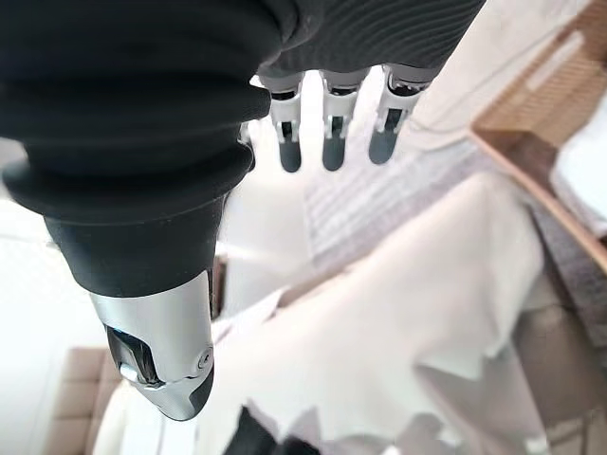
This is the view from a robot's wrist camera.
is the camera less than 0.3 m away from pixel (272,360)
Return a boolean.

False

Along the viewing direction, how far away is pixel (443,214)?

Its depth is about 0.440 m.

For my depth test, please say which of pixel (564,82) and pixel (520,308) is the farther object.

Pixel (564,82), by depth.

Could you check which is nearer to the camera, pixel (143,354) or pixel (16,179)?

Pixel (16,179) is closest.

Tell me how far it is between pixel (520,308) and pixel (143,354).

roughly 0.438 m

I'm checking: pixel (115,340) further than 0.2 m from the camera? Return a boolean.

False

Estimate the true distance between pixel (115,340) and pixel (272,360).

0.444 m or so.

